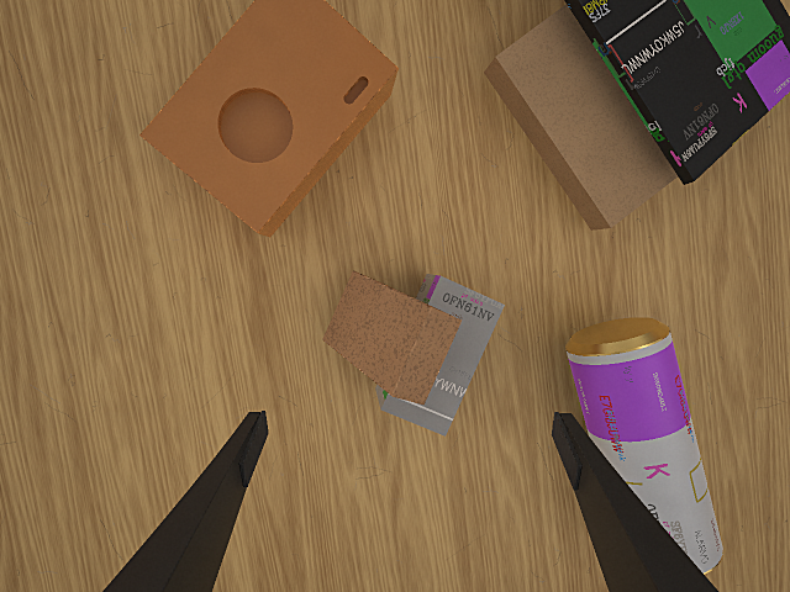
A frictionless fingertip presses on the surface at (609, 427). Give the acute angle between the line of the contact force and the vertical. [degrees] Roughly 58°.
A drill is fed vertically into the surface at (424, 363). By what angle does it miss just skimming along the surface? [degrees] Roughly 62°.
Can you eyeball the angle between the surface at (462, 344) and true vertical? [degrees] Roughly 90°.
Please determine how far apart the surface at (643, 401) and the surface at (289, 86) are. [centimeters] Roughly 23 centimeters.
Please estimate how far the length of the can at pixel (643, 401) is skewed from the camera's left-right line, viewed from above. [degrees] Roughly 73°.
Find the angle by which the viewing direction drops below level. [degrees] Roughly 83°.
